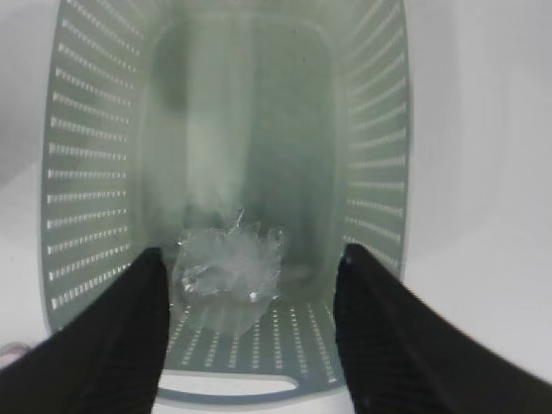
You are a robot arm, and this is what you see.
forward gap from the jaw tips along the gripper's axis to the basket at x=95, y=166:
13.6 centimetres.
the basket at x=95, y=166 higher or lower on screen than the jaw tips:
Higher.
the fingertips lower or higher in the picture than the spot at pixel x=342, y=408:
Higher.
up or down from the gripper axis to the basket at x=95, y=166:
Down.
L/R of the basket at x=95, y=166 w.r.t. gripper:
Left.
